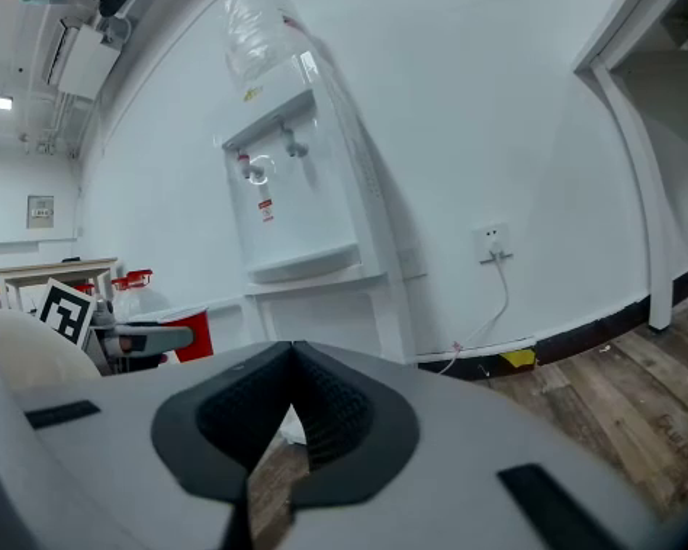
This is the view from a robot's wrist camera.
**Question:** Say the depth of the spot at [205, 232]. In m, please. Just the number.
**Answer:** 0.829

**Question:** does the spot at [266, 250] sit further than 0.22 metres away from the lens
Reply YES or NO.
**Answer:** YES

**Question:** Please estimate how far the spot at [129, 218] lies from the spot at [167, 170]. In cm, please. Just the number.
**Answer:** 68.9

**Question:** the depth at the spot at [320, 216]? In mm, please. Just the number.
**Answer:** 379

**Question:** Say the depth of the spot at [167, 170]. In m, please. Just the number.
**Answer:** 0.870

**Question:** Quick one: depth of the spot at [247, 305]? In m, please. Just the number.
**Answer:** 0.454

